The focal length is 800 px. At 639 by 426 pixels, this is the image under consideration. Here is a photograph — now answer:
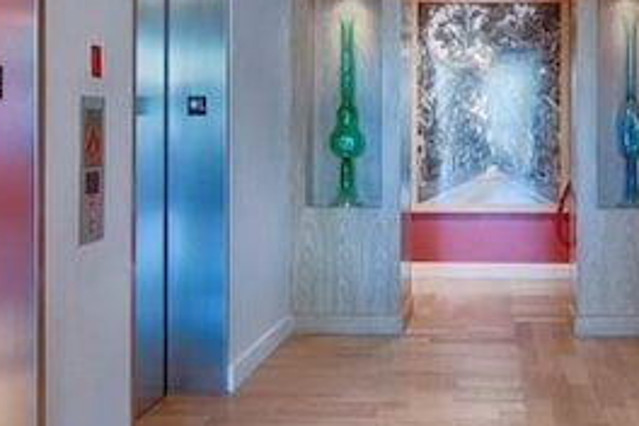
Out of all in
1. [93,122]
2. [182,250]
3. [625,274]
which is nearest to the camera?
[93,122]

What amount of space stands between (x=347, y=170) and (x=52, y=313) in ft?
10.4

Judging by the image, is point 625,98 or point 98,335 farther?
point 625,98

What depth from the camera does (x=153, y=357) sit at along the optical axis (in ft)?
14.8

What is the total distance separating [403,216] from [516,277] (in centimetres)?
229

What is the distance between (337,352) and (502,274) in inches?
108

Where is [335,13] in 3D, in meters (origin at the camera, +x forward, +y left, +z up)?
(5.75, -0.13, 1.44)

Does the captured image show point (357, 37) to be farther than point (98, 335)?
Yes

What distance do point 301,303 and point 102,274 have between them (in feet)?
9.07

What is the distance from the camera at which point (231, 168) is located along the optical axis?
4.49m

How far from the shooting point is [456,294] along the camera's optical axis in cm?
702

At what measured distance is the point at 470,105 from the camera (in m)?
7.43

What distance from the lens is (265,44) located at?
5069 mm

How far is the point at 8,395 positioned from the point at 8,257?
43cm

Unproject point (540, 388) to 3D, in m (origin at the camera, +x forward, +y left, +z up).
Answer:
(4.40, -1.23, -0.97)

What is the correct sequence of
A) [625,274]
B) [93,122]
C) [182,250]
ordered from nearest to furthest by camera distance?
[93,122] < [182,250] < [625,274]

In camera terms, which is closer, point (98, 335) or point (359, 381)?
point (98, 335)

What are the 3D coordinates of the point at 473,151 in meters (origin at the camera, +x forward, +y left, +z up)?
(7.50, -1.47, 0.59)

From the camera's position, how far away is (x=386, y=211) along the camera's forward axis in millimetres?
5617

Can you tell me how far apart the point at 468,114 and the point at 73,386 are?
17.1ft

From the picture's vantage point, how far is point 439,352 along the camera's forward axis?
5247 millimetres

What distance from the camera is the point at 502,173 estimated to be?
7471 mm

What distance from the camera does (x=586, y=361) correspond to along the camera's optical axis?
485 cm
